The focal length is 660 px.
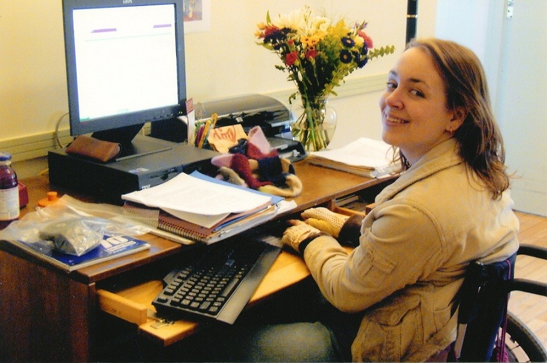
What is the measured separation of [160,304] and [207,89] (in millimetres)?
1317

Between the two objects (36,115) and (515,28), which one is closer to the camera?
(36,115)

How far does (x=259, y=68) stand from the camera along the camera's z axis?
2.71 metres

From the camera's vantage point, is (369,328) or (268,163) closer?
(369,328)

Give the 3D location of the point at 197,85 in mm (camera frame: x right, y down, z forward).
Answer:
(-282, -359, 2459)

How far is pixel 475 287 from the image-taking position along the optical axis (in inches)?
52.5

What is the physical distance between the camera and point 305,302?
6.30 ft

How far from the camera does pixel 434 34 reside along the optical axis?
3928 mm

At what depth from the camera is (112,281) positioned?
1.51 m

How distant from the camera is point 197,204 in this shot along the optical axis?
1.59m

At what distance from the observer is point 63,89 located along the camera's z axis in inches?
81.5

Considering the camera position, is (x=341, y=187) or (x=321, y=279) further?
(x=341, y=187)

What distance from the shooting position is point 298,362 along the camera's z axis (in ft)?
4.88

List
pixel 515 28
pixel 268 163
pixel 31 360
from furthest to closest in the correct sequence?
pixel 515 28 > pixel 268 163 > pixel 31 360

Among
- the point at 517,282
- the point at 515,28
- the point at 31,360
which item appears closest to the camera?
the point at 517,282

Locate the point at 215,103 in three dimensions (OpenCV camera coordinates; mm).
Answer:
(-201, -268, 2275)

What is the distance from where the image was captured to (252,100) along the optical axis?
93.3 inches

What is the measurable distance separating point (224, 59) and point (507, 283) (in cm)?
154

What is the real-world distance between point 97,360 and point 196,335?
27cm

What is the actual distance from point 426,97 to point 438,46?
0.36 ft

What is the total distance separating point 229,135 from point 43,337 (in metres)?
0.87

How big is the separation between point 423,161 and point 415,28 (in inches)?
69.7

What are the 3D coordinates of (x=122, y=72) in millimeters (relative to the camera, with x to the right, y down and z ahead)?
(-421, -304, 1843)
